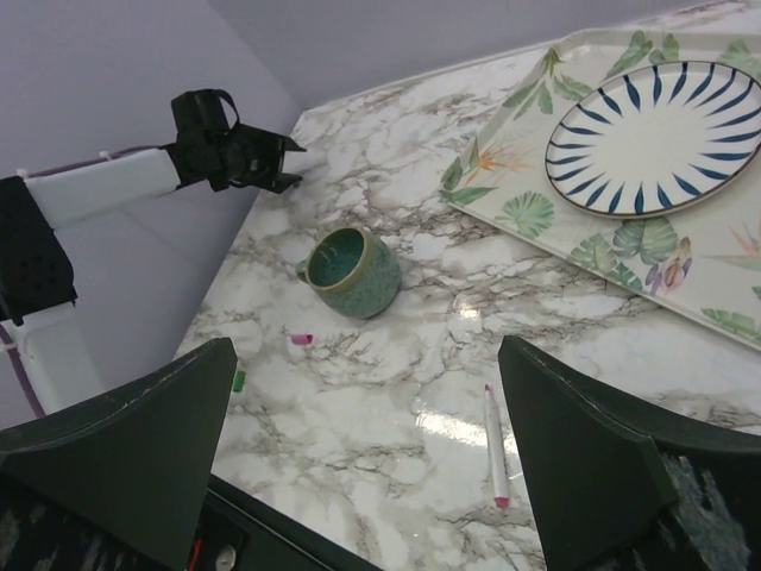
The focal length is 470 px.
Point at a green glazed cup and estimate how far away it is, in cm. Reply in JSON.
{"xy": [358, 268], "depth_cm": 52.9}
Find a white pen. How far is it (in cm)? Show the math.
Pixel: (495, 443)
Edges: (488, 384), (502, 507)
Apparent size = √((502 - 488)² + (507 - 384)²) = 124 px
Real size ≈ 11.2 cm
Distance from the camera = focal length × real size / apparent size = 470 × 11.2 / 124 = 42.5 cm
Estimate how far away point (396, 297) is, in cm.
59.0
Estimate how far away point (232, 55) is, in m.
0.897
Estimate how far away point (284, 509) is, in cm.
52.8
